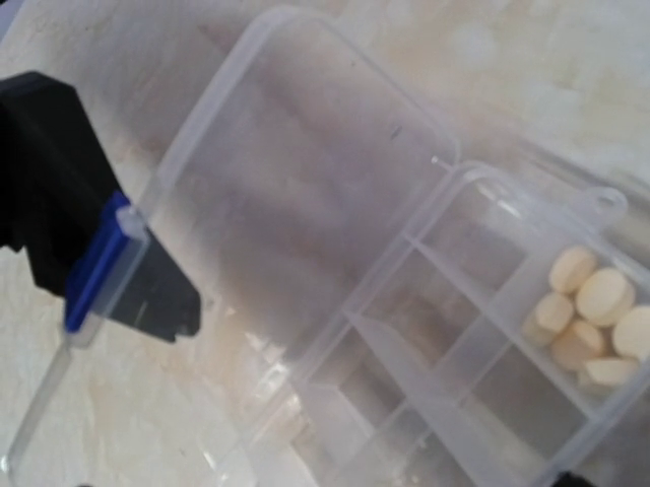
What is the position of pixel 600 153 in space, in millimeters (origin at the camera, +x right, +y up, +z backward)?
(71, 23, -121)

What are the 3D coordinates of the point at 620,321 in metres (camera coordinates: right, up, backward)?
(0.066, -0.017, -0.104)

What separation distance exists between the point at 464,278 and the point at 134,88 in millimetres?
221

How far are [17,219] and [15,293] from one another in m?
0.193

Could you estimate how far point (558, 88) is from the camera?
13.2 centimetres

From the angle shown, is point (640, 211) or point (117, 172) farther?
point (117, 172)

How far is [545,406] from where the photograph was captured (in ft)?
0.376

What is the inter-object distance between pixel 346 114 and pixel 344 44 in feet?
0.102

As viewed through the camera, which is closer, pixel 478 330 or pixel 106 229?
pixel 106 229

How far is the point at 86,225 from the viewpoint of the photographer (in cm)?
12.0

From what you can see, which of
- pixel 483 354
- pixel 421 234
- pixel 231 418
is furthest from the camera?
pixel 231 418

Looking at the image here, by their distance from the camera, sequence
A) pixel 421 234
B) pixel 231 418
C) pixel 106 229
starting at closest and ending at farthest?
1. pixel 106 229
2. pixel 421 234
3. pixel 231 418

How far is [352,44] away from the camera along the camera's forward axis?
0.596ft

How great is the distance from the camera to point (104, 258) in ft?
0.316

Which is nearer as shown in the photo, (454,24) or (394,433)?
(394,433)

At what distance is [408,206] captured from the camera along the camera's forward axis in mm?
151

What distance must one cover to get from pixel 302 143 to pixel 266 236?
0.036m

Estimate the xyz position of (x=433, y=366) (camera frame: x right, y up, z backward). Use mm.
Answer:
(30, -32, -133)

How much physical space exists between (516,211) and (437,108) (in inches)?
1.71

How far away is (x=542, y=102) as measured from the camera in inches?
5.26

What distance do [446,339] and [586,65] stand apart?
84 mm

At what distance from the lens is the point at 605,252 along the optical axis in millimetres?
114

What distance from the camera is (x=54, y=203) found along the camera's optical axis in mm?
136
